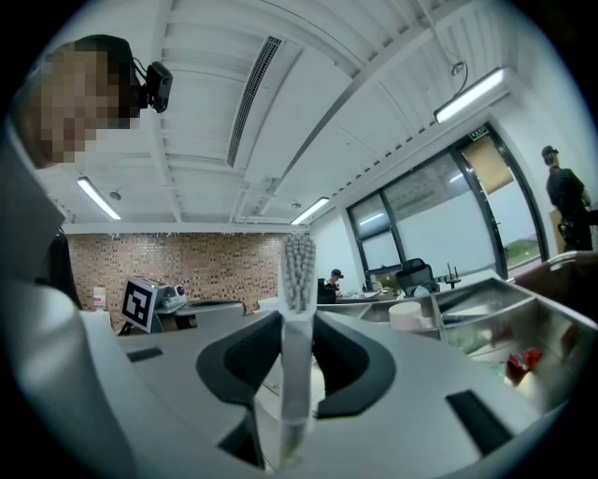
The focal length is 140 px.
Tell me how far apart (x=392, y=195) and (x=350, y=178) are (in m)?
0.973

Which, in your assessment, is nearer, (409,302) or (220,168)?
(409,302)

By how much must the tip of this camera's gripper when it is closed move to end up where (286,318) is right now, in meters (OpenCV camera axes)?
(0.000, -0.001, -0.022)

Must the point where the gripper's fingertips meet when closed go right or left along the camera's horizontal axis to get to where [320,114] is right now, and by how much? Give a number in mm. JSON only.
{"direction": "right", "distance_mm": 226}

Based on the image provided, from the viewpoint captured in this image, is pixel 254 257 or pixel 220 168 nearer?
pixel 220 168

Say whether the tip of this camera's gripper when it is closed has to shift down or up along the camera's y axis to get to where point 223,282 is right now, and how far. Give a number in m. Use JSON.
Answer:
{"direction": "down", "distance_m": 0.934}

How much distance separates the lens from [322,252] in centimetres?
386.5

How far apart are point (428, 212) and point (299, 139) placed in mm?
2510

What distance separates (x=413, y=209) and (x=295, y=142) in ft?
8.012

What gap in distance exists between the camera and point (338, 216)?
339.3 centimetres

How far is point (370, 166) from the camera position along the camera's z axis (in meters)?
2.524

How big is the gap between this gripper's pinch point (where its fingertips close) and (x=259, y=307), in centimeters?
353.3

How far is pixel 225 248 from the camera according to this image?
3.168m

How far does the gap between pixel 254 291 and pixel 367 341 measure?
11.589ft

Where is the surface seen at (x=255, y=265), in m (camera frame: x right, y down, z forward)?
(-1.034, 0.665, 3.404)

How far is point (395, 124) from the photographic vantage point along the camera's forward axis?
5.226ft

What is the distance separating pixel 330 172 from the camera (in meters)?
2.578

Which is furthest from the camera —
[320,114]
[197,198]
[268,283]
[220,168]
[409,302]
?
[268,283]

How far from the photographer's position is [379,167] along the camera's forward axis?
2425 millimetres

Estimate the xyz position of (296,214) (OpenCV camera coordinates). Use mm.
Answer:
(-17, -668, 3943)

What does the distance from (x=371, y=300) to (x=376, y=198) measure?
227.9cm

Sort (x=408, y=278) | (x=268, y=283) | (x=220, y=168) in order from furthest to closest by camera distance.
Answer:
(x=268, y=283), (x=220, y=168), (x=408, y=278)

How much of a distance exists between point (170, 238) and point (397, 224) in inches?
193.57

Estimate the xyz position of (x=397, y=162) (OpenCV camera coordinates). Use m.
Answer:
(1.866, -1.416, 2.125)

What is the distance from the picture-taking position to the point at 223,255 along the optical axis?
121.87 inches

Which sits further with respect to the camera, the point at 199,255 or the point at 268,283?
the point at 268,283

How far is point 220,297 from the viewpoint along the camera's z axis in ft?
9.167
